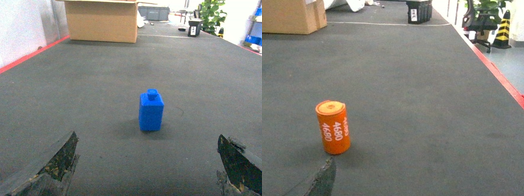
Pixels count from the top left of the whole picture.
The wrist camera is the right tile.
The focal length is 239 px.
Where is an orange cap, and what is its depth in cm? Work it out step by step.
Position in the image: (333, 128)
Opposite edges: (329, 100), (338, 154)
Span in the image = √((338 − 329)² + (154 − 100)²) = 55 px
True span ≈ 8.9 cm
Depth = focal length × true span ÷ span in the image = 239 × 8.9 ÷ 55 = 38.7 cm
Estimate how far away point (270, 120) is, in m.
0.477
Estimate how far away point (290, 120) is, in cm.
48.1
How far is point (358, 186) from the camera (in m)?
0.337
